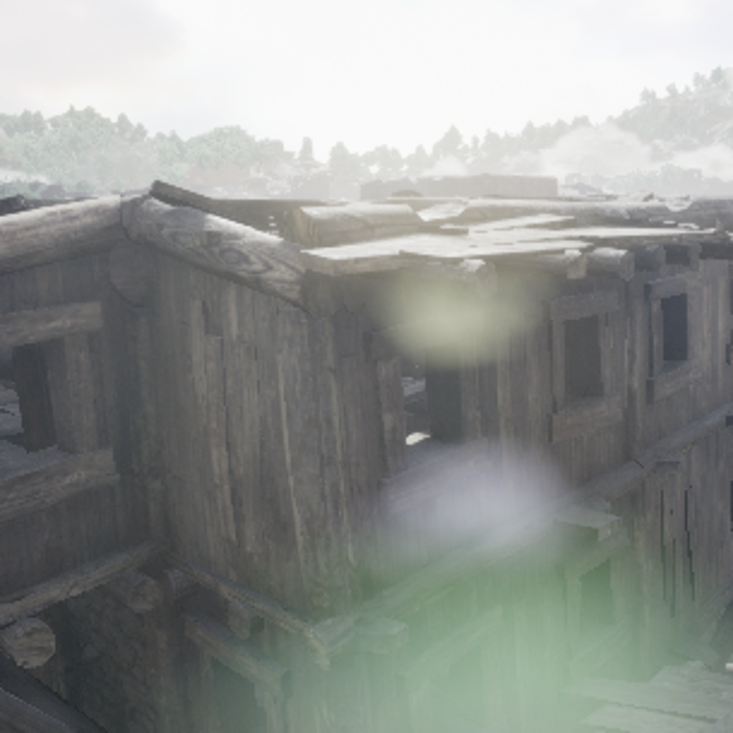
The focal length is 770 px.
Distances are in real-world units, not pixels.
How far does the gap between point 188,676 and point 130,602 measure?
3.70 ft

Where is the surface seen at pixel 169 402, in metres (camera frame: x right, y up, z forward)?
(-1.65, -0.33, 6.91)

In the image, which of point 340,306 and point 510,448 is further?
point 510,448

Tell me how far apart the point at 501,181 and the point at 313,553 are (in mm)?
35782

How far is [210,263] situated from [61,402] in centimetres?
185

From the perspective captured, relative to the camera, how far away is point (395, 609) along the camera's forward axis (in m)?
5.86

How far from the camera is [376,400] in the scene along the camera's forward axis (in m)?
5.89

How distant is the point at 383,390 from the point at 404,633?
1804 millimetres

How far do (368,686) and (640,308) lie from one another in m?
5.27

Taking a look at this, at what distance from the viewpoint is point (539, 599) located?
753 cm

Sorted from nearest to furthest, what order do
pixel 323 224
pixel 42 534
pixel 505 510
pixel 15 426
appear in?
pixel 323 224
pixel 42 534
pixel 505 510
pixel 15 426

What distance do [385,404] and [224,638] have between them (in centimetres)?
251

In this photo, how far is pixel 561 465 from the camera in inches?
304

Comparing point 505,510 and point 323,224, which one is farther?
point 505,510

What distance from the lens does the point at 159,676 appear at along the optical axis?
24.1ft

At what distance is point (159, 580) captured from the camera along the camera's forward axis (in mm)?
6998

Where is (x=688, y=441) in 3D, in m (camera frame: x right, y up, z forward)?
(4.18, -0.97, 9.44)

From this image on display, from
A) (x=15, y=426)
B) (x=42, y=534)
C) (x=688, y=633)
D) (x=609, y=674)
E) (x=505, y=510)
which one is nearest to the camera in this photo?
(x=42, y=534)

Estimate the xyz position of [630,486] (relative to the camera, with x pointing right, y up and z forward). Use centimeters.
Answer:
(305, -138, 844)

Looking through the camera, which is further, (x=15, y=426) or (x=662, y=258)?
(x=15, y=426)

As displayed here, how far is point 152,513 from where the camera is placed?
23.3 ft

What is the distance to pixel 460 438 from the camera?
21.6ft

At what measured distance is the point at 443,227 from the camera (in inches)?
231
